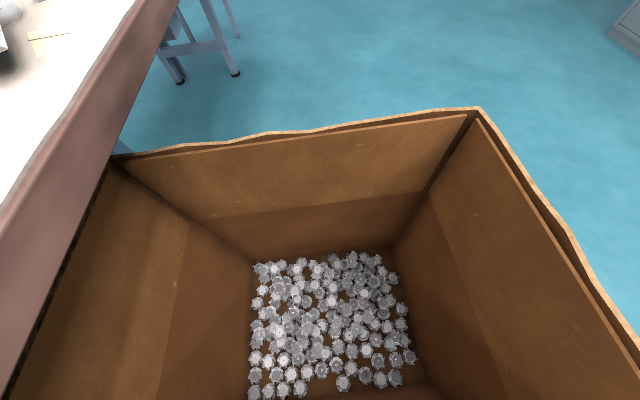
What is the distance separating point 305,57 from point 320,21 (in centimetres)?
46.2

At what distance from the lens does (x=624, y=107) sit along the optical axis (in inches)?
41.82

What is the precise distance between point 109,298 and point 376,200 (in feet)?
1.293

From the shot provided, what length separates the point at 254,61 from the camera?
1501 millimetres

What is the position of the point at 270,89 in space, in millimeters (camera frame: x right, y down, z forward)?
(-292, -653, 1344)

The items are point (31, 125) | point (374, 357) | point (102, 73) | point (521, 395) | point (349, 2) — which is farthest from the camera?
point (349, 2)

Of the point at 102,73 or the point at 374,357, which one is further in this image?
the point at 374,357

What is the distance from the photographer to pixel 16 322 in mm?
104

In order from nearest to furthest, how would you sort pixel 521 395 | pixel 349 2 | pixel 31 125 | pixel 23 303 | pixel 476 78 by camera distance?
pixel 23 303 < pixel 31 125 < pixel 521 395 < pixel 476 78 < pixel 349 2

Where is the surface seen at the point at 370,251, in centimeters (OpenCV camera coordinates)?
(15.5, 15.8, 70.0)

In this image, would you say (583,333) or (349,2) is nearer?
(583,333)

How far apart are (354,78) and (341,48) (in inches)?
13.06

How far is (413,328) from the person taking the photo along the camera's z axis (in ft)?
1.921

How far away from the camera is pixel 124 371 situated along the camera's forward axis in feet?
0.821

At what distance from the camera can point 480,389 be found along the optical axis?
32.3cm

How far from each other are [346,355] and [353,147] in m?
0.546

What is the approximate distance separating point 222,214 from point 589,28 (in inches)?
90.92

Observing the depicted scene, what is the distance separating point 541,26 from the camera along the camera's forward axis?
1.428 m

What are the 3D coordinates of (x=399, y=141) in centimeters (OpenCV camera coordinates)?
(9.9, -7.3, 28.4)

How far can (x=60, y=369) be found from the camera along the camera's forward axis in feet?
0.638

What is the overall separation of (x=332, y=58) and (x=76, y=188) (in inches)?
62.97

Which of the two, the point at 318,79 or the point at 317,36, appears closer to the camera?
the point at 318,79

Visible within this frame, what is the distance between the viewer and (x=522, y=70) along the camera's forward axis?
124.4cm
